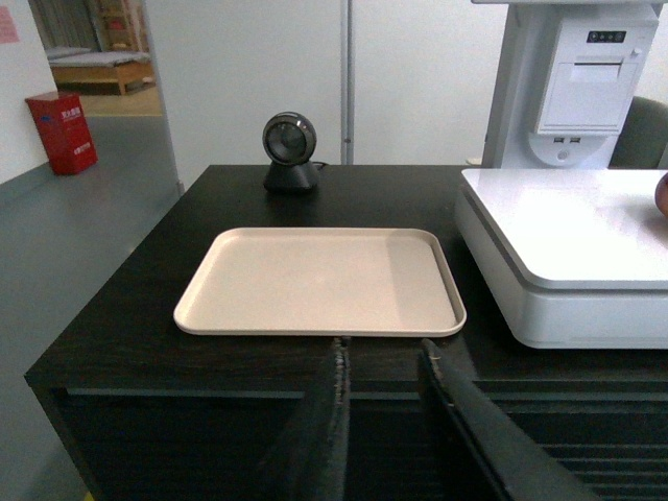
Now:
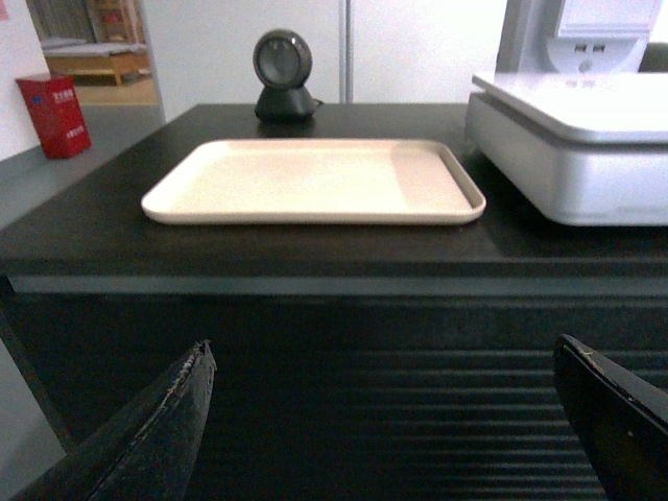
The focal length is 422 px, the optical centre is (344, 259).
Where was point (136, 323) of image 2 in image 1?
[170, 421]
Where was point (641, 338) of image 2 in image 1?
[594, 438]
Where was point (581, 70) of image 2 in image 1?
[560, 158]
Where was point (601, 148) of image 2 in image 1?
[558, 292]
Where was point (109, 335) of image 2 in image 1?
[147, 430]
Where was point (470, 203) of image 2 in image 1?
[453, 312]
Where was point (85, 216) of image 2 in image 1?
[123, 321]
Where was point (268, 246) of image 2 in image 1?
[282, 361]
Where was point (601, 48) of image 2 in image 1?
[577, 140]
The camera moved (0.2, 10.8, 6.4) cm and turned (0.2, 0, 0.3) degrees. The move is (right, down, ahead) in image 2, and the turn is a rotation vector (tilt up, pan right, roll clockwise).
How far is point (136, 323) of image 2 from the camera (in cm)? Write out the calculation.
Same point in image 1: (170, 421)
Lens distortion: small
With the camera's turn undone = (170, 421) rotated by (-0.2, 0, -0.3) degrees = (171, 424)
Disparity in y = 424 - 323 = 101 px
Pixels from centre = 424 - 259 = 165 px
Depth = (focal length * move down - pixels from centre * move ahead) / disparity = (422 * 10.8 - 165 * 6.4) / 101 = (4557.6 - 1056) / 101 = 3501.6 / 101 = 34.7 cm
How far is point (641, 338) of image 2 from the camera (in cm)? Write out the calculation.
Same point in image 1: (594, 438)
Lens distortion: small
With the camera's turn undone = (594, 438) rotated by (-0.2, 0, -0.3) degrees = (595, 438)
Disparity in y = 438 - 338 = 100 px
Pixels from centre = 438 - 259 = 179 px
Depth = (focal length * move down - pixels from centre * move ahead) / disparity = (422 * 10.8 - 179 * 6.4) / 100 = (4557.6 - 1145.6) / 100 = 3412 / 100 = 34.1 cm
